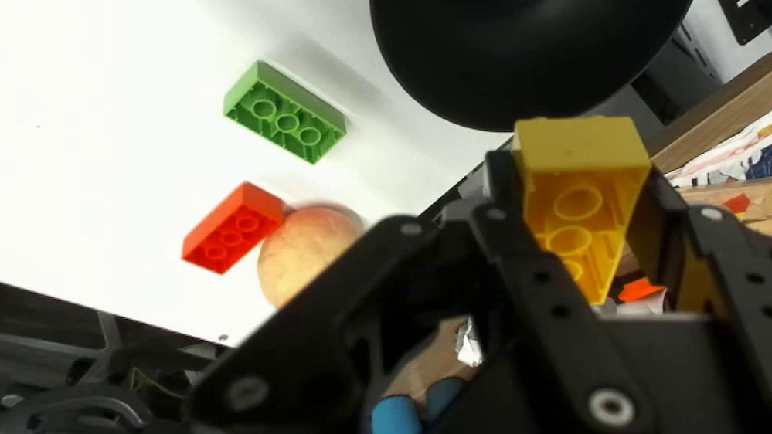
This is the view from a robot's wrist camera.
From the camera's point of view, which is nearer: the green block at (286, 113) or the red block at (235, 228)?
The nearer one is the green block.
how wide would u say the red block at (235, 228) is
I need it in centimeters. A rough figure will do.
4cm, roughly.
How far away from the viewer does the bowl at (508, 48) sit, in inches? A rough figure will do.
Close to 14in.
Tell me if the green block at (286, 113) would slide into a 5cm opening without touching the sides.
Yes
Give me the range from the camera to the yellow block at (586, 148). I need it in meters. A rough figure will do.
I'd estimate 0.15m.
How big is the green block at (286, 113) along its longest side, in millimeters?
My estimate is 67mm.
